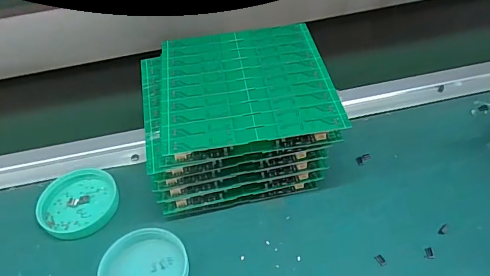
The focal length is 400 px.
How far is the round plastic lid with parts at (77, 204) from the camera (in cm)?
35.3
